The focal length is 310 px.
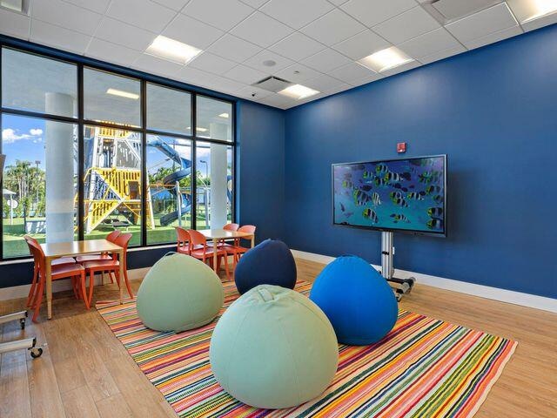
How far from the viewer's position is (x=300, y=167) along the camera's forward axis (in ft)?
21.9

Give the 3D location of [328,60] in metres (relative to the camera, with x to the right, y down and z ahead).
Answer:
(0.73, -2.16, 4.54)

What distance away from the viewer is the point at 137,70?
4984 millimetres

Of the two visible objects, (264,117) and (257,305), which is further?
(264,117)

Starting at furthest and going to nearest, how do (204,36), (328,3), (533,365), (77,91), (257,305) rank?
(77,91) > (204,36) > (328,3) > (533,365) > (257,305)

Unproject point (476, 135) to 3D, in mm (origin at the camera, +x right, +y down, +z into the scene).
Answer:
(2686, -998, 4238)

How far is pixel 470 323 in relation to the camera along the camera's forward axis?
3268 millimetres

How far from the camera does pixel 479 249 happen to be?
4.21 m

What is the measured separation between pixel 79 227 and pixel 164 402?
12.1 ft

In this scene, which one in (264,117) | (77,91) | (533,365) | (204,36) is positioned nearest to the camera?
(533,365)

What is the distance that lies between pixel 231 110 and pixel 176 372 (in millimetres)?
5232

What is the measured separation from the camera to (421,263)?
479cm

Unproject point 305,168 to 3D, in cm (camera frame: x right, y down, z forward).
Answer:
(56, -85, 660)

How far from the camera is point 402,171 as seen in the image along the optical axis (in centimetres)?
432

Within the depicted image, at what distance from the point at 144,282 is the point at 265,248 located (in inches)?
57.1

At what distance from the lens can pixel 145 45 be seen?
414 centimetres

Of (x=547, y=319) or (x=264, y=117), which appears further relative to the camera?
(x=264, y=117)

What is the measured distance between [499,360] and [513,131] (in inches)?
112

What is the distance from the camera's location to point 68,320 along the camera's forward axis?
331cm

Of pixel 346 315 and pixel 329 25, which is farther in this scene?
pixel 329 25

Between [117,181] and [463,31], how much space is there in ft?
17.4

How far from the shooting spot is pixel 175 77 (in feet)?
17.2

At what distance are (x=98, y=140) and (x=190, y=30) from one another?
7.71 feet
